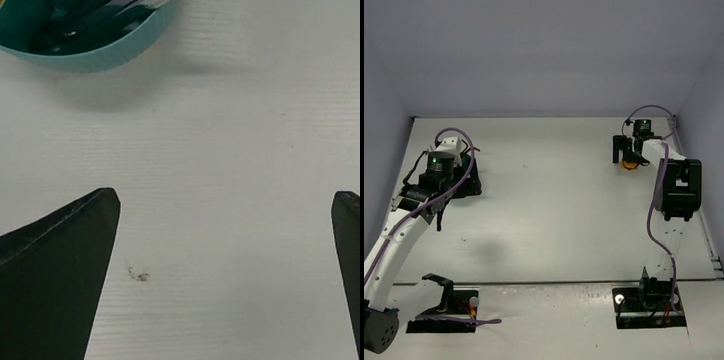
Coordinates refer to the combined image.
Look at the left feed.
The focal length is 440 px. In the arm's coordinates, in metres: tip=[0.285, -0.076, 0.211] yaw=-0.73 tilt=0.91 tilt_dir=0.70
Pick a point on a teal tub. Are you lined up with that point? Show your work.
Teal tub: pixel (111, 52)
Spot straight below the gripper: (189, 173)
Gap right in the image ≈ -0.050 m
Gap up in the image ≈ 0.073 m
Image right, in the arm's axes = (cos(yaw), sin(yaw)) = (cos(-0.73), sin(-0.73)) = (0.745, -0.667)
Image up, in the arm's axes = (-sin(yaw), cos(yaw)) = (0.667, 0.745)
Move = gap right * image right + gap up * image up = -0.050 * (0.745, -0.667) + 0.073 * (0.667, 0.745) = (0.011, 0.088) m
Target = tip + move = (0.285, -0.076) + (0.011, 0.088) = (0.296, 0.012) m
Length of the move = sqrt(0.011^2 + 0.088^2) = 0.089 m
Lined up (within 0.02 m)? 0.089 >= 0.02, so no
